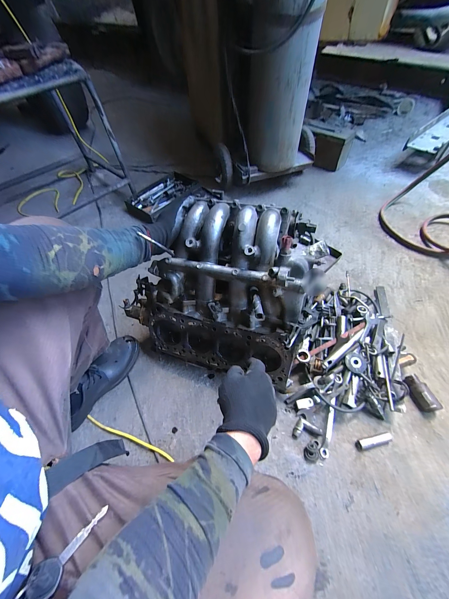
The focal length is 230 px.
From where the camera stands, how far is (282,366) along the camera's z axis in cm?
53.1

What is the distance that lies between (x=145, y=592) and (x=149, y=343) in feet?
1.873

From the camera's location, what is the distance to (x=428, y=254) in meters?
0.886

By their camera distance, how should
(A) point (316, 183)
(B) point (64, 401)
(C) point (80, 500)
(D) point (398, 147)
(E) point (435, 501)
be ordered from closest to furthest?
(C) point (80, 500), (B) point (64, 401), (E) point (435, 501), (A) point (316, 183), (D) point (398, 147)

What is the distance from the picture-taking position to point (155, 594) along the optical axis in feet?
0.607

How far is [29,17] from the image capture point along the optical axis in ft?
3.412

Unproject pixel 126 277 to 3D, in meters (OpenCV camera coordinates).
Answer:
(-0.376, -0.086, 0.898)

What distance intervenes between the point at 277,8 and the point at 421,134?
0.975 m

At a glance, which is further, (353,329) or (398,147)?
(398,147)

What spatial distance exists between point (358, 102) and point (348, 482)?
2209 millimetres

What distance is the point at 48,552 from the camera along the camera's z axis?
9.45 inches

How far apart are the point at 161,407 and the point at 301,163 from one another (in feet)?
3.923

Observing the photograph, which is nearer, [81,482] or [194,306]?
[81,482]

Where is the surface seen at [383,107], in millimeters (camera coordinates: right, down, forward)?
(1102, -1335, 1622)

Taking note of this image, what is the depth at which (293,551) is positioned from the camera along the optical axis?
27.1 centimetres

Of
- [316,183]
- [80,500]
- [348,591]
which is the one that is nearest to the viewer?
[80,500]

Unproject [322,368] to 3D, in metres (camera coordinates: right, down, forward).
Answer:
(0.253, 0.178, 0.602)

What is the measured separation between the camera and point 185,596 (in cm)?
19.5

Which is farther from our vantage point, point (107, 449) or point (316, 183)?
point (316, 183)

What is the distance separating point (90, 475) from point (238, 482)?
0.200 metres

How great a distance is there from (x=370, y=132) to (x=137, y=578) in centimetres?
205.7

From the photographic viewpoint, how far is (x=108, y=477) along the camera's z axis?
312mm

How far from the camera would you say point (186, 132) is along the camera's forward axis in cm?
201.3
